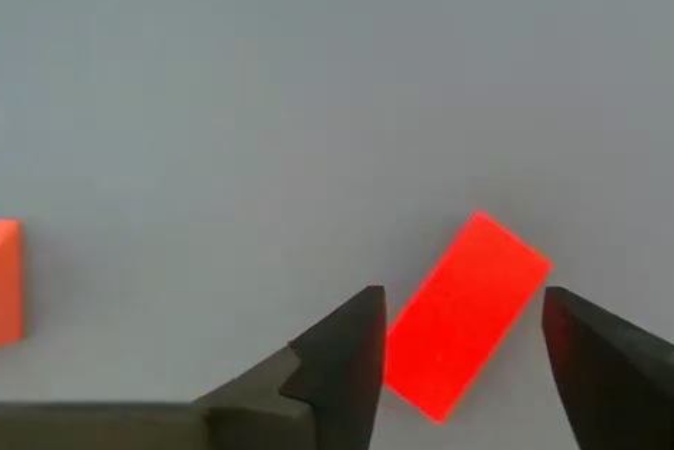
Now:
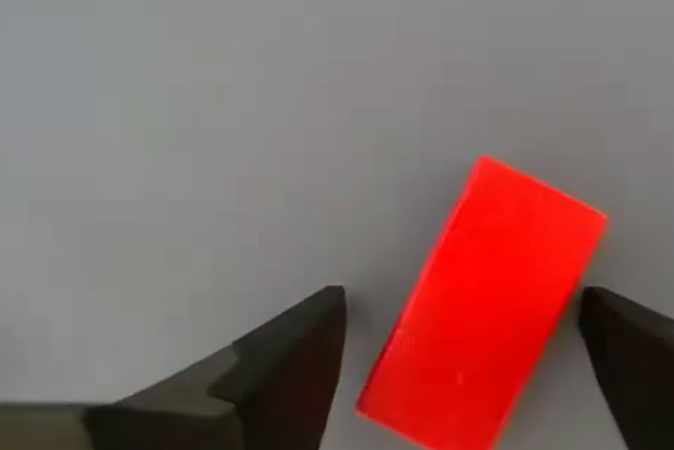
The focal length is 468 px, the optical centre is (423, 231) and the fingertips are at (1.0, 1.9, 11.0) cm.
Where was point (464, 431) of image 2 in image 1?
[435, 393]
